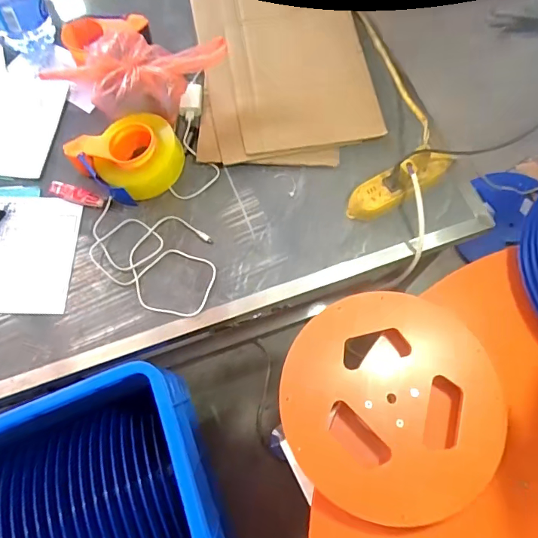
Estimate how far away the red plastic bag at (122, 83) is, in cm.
75.0
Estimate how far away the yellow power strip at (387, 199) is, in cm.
72.8
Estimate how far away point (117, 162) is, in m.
0.688
